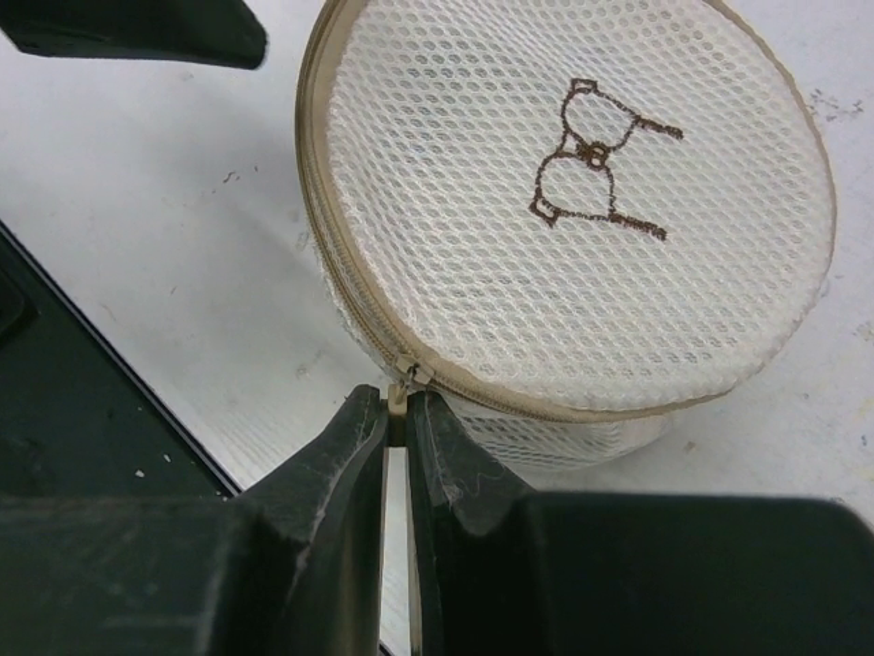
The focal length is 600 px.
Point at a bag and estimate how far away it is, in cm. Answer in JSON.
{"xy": [567, 183], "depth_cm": 16.0}
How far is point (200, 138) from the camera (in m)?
0.346
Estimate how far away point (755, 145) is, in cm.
17.1
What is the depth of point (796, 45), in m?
0.327
